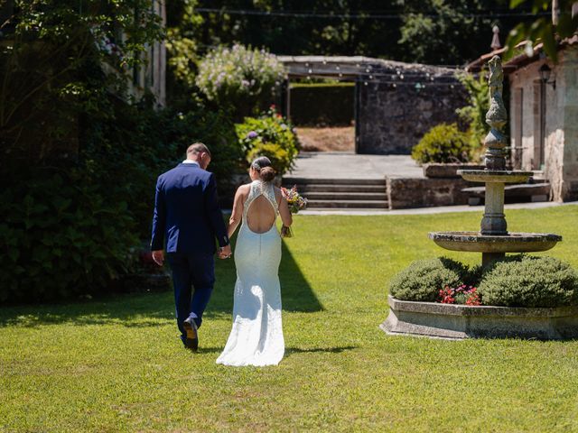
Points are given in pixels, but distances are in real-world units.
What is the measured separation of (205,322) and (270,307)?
1895mm

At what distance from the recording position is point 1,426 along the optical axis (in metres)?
5.30

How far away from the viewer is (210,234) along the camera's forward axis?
289 inches

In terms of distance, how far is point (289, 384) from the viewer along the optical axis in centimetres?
621

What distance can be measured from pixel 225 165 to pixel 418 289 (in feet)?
32.6

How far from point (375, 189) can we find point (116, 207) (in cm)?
1120

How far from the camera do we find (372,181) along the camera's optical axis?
2231 centimetres

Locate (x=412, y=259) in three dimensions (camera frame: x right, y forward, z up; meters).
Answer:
(1.87, 13.58, -0.65)

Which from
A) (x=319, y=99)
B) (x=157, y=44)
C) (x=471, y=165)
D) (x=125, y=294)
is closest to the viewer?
(x=125, y=294)

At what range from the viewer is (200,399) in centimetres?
581

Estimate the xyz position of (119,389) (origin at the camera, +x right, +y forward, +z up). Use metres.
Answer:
(-1.16, 6.16, -1.19)

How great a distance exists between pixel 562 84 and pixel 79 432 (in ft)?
53.8

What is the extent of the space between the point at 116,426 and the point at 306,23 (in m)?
40.7

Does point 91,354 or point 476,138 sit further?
point 476,138

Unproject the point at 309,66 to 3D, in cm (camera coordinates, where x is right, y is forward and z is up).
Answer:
(71, 3120, 524)

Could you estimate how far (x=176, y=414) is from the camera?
5453 mm

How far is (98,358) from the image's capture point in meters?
7.34

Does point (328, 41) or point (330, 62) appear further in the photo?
point (328, 41)

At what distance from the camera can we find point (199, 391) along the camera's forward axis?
600 cm

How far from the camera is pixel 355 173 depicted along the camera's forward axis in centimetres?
2389

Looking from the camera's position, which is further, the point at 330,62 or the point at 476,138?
the point at 330,62

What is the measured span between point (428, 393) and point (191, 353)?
228 cm

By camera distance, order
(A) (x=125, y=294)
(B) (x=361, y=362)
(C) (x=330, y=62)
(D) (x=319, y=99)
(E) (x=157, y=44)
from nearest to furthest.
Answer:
(B) (x=361, y=362) → (A) (x=125, y=294) → (E) (x=157, y=44) → (C) (x=330, y=62) → (D) (x=319, y=99)
